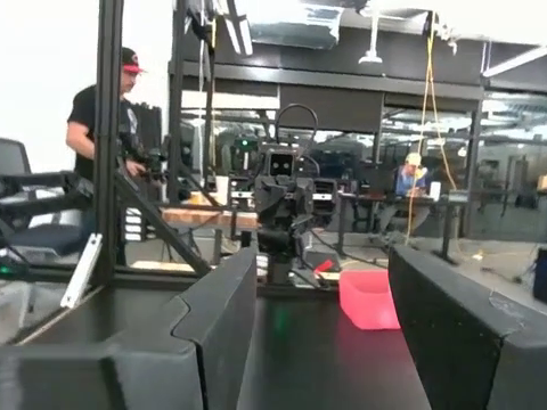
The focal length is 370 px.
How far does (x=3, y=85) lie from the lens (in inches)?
130.45

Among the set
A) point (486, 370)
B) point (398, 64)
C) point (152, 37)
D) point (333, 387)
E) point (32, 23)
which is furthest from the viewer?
point (398, 64)

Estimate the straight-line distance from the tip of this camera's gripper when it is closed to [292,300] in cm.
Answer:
65.7

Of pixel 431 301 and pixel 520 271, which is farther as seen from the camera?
pixel 520 271

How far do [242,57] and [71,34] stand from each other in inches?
73.73

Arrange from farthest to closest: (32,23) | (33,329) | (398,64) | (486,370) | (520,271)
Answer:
(398,64)
(520,271)
(32,23)
(33,329)
(486,370)

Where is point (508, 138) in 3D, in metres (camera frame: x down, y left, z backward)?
(-0.855, -3.018, -4.576)

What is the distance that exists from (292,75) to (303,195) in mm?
4233

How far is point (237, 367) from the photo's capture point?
0.085m

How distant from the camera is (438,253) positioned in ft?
14.412

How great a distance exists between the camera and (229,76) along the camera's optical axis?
15.033 feet

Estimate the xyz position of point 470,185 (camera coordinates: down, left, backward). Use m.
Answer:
(-0.259, -2.540, -4.657)

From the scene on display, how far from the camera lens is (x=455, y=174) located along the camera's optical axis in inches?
181.33

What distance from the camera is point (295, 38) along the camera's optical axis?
427.2 cm

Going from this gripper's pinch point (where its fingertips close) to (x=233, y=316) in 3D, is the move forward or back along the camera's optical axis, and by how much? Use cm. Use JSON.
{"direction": "back", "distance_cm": 2.9}

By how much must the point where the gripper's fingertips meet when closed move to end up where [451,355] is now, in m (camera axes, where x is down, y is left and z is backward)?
(0.012, -0.019, 0.036)

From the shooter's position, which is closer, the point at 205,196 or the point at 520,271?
the point at 205,196

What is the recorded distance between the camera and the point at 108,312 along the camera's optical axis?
638 millimetres

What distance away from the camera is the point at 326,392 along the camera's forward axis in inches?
17.51

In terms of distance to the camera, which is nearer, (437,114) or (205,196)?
(205,196)

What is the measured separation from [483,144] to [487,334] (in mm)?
5330

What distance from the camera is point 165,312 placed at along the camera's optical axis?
6.9 centimetres

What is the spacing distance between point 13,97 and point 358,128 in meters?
3.534

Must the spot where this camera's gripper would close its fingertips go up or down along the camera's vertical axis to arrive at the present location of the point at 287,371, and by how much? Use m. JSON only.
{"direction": "down", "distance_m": 0.200}

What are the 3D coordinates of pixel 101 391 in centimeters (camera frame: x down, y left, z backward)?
(1.9, 1.7, -3.8)

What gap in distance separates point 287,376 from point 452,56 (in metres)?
4.927

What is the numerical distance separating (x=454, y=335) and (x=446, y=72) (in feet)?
16.745
